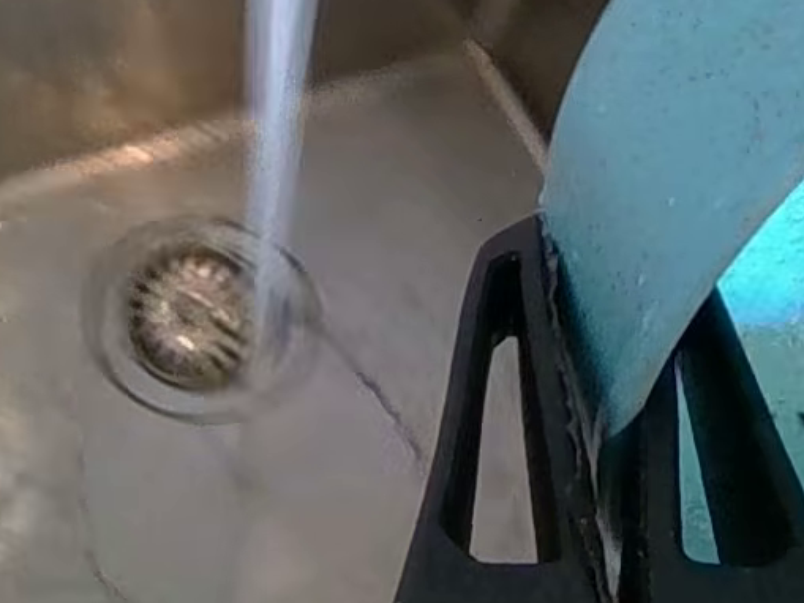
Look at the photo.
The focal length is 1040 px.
[request] I'd like to know the width of the drain strainer @ (190, 352).
[reply] Roughly 11.7 centimetres
[request] For this image, determine the depth of the drain strainer @ (190, 352).
[reply] Roughly 53.8 centimetres
